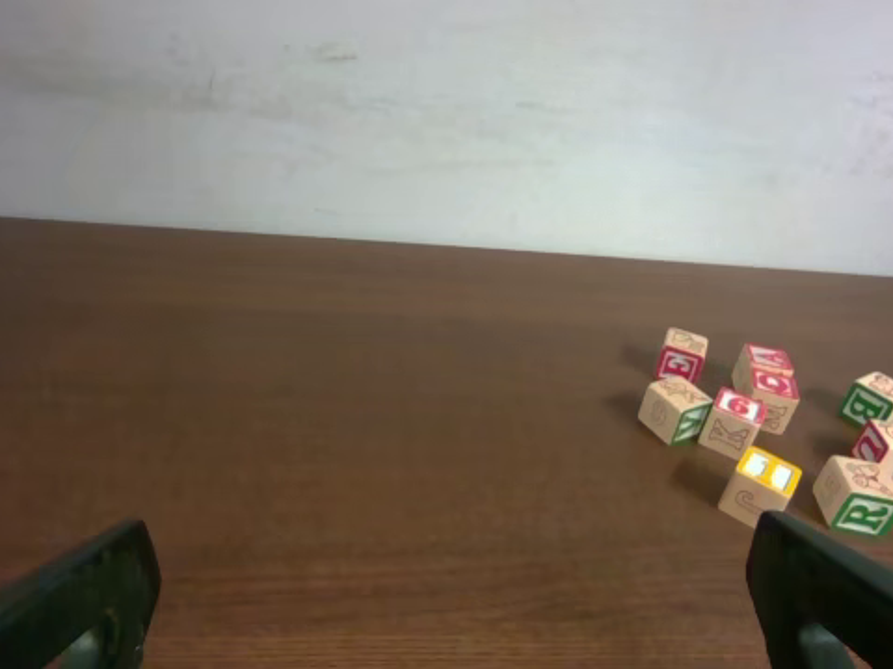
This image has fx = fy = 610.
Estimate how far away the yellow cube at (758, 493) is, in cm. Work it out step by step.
Actual span ≈ 4.2 cm
Opposite edges: (744, 522), (777, 455)
Apparent span = √((777 − 744)² + (522 − 455)²) = 75 px
Depth = focal length × actual span / apparent span = 610 × 4.2 / 75 = 34.2 cm
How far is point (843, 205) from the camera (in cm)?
65.5
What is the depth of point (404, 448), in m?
0.364
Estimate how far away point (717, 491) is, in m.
0.363
